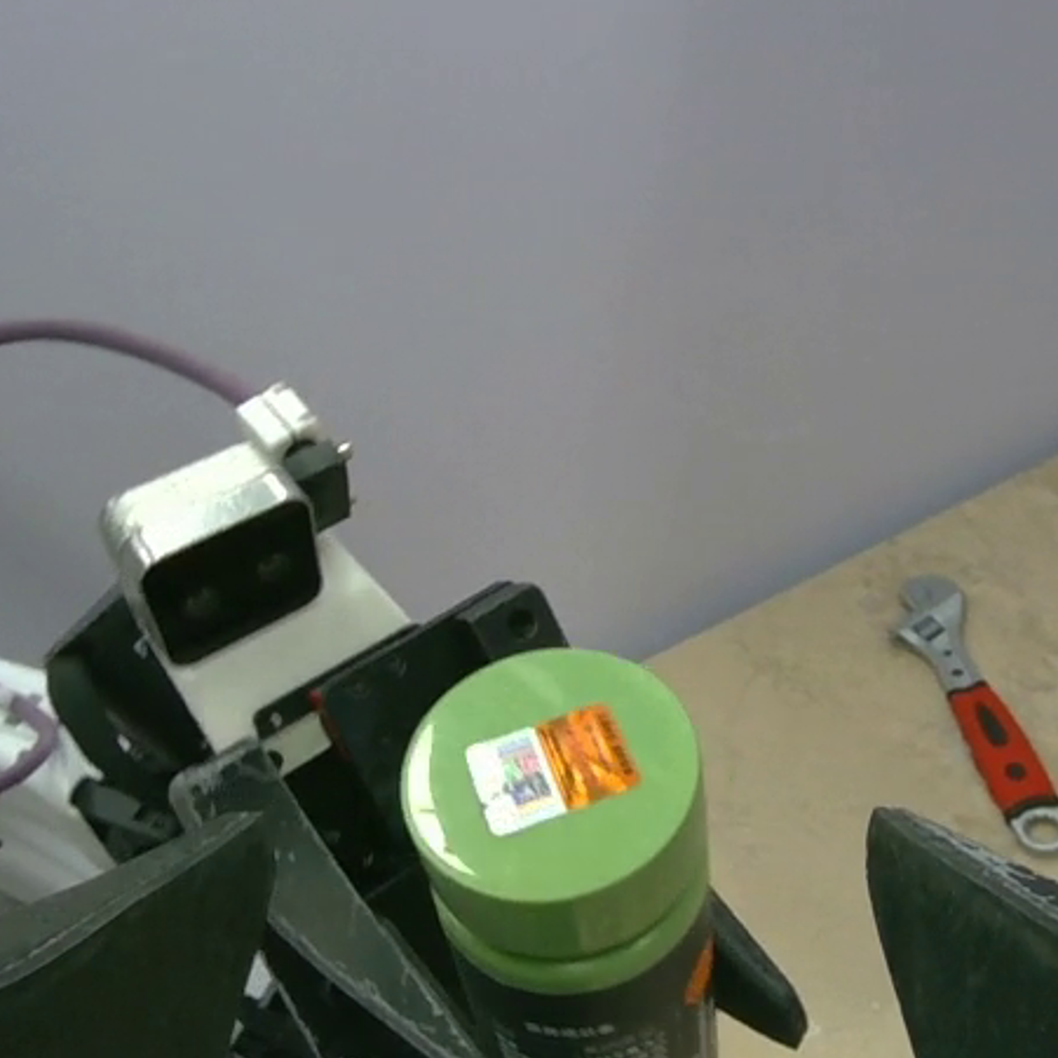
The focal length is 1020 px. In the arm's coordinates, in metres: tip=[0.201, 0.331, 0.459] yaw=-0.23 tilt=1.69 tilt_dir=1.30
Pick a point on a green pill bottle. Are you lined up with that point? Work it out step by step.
Green pill bottle: pixel (550, 770)
Where the gripper would land if lowered vertically: (586, 847)
Gap right in the picture ≈ -0.004 m
Gap up in the picture ≈ 0.014 m
Picture right, in the arm's axes = (cos(yaw), sin(yaw)) = (cos(-0.23), sin(-0.23)) = (0.974, -0.228)
Picture up, in the arm's axes = (-sin(yaw), cos(yaw)) = (0.228, 0.974)
Move = gap right · picture right + gap up · picture up = -0.004 · (0.974, -0.228) + 0.014 · (0.228, 0.974) = (-0.001, 0.015) m
New position = tip + move = (0.201, 0.331) + (-0.001, 0.015) = (0.200, 0.346) m
Length of the move = √((-0.001)² + 0.015²) = 0.015 m
Lined up (within 0.02 m)? 0.015 < 0.02, so yes
